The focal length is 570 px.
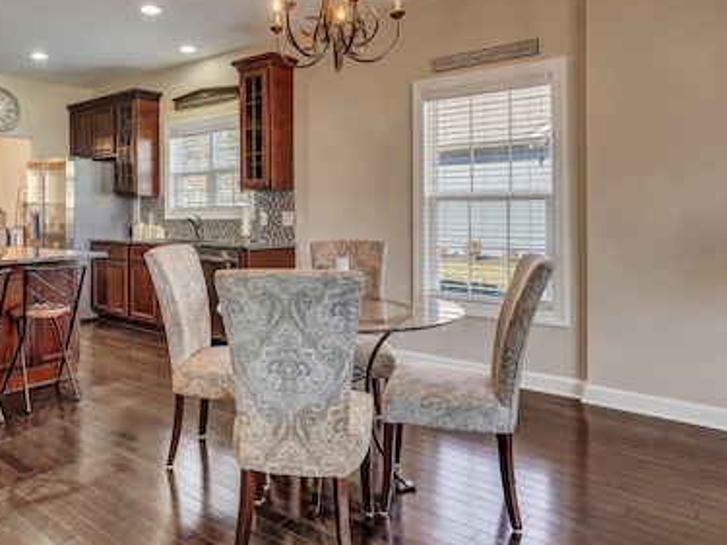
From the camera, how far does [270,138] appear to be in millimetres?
5190

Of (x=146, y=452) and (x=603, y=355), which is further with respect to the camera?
(x=603, y=355)

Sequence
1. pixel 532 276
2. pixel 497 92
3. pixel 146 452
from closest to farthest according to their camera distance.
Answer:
pixel 532 276
pixel 146 452
pixel 497 92

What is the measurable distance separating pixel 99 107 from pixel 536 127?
16.9ft

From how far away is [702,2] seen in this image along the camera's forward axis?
357 cm

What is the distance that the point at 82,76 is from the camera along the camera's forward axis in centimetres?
643

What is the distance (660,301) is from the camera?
3889 millimetres

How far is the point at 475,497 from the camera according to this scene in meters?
2.74

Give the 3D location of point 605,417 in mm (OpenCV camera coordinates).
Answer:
(1420, 856, 3865)

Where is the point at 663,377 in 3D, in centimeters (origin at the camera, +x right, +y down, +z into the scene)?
(178, 61, 393)

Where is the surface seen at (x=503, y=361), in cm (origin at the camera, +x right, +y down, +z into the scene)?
(52, 34, 241)

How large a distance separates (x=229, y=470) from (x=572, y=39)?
11.5 ft

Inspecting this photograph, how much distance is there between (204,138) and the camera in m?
6.13

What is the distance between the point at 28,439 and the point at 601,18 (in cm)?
435

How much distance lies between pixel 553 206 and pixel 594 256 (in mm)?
432

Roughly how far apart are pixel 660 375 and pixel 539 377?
0.73 m

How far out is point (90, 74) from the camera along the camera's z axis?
6.36m

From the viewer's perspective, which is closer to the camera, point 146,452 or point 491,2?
point 146,452

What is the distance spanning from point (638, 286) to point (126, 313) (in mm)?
4715

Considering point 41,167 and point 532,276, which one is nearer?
point 532,276

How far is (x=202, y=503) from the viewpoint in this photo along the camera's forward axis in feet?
8.16

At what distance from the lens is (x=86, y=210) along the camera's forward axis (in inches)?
240

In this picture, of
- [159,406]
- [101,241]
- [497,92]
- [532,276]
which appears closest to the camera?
[532,276]
